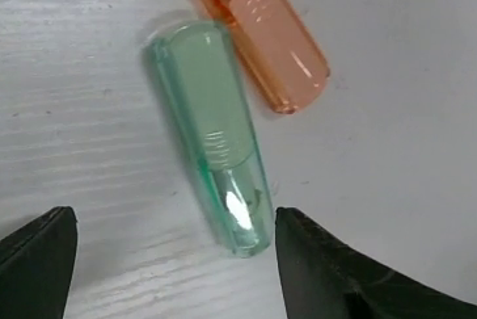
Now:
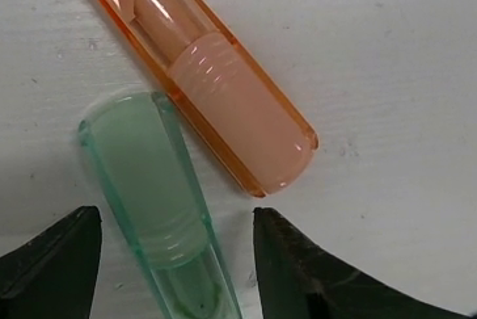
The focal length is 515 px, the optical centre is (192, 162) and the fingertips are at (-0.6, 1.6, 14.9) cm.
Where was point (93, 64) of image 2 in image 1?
out of view
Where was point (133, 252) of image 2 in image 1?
[192, 156]
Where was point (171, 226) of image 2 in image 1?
[224, 135]
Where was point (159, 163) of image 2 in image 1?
[220, 80]
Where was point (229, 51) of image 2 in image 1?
out of view
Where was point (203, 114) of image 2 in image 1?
[253, 42]
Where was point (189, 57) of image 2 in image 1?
out of view
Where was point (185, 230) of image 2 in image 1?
[235, 140]
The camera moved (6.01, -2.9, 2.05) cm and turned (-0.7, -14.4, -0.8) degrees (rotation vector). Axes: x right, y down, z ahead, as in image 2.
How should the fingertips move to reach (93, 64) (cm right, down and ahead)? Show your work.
In image 1: out of view, so can't triangulate
Depth ≈ 14.6 cm
Right of the camera = (x − centre x) × depth / focal length = (93 − 192) × 14.6 / 515 = -2.8 cm
Down from the camera = (y − centre y) × depth / focal length = (64 − 162) × 14.6 / 515 = -2.8 cm
Offset = (right, down, depth) − fingertips = (-2.8, -2.8, 14.6) − (-0.6, 1.6, 14.9) = (-2.2, -4.4, -0.3) cm
Is that point where the fingertips would close? no
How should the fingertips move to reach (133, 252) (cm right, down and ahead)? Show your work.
In image 1: (192, 156)
Lens distortion: small
With the camera's turn undone = (192, 156) rotated by (0.7, 14.4, 0.8) degrees = (324, 150)
Disparity in x = 324 − 133 = 191 px
Pixels from centre = 324 − 192 = 132 px
Depth = (focal length × move right − pixels from centre × move ahead) / disparity = (515 × 6.01 − 132 × 2.05) / 191 = (3095.15 − 270.6) / 191 = 2824.55 / 191 = 14.8 cm
Right of the camera = (x − centre x) × depth / focal length = (133 − 192) × 14.8 / 515 = -1.7 cm
Down from the camera = (y − centre y) × depth / focal length = (252 − 162) × 14.8 / 515 = 2.6 cm
Offset = (right, down, depth) − fingertips = (-1.7, 2.6, 14.8) − (-0.6, 1.6, 14.9) = (-1.1, 1.0, -0.1) cm
Is that point where the fingertips would close? yes
